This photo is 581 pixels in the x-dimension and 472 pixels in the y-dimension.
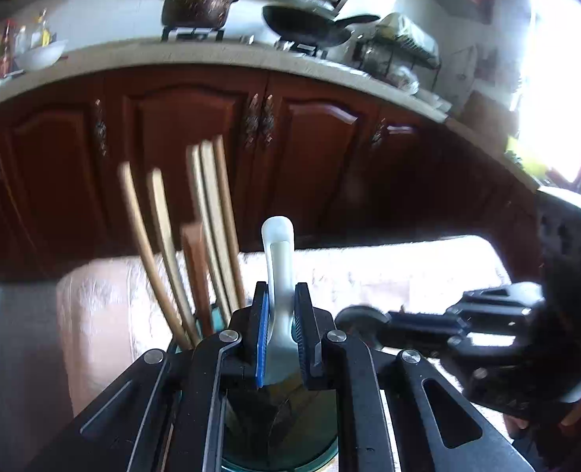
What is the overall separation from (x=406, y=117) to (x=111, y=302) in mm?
977

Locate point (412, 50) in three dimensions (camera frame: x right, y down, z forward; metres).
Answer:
(0.653, -0.960, 0.876)

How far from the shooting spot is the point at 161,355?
6.3cm

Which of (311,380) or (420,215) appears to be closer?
(311,380)

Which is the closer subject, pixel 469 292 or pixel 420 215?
pixel 469 292

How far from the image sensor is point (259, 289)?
0.356 ft

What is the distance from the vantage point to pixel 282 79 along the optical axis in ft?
1.730

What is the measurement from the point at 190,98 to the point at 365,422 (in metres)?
0.621

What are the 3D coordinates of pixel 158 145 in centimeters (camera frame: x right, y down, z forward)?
(-33.1, -22.8, 52.0)

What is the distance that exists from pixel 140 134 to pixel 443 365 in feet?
2.187

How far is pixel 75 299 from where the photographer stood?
0.620ft

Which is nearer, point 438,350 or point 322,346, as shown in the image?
point 322,346

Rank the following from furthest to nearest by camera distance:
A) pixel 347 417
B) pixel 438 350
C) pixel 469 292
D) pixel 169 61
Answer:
pixel 169 61
pixel 469 292
pixel 438 350
pixel 347 417

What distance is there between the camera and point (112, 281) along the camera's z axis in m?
0.213

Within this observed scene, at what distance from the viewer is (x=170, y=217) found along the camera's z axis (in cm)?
68.2

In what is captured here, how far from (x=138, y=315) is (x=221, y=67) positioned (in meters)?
0.531

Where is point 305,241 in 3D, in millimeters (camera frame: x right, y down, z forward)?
(64, 21, 1014)

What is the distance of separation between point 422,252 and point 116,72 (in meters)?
0.727

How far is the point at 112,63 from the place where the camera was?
312mm

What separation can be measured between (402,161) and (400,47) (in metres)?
0.631

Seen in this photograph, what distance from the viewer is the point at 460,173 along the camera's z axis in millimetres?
816

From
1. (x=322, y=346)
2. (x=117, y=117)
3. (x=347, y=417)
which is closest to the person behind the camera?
(x=347, y=417)

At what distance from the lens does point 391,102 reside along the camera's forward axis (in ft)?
2.242
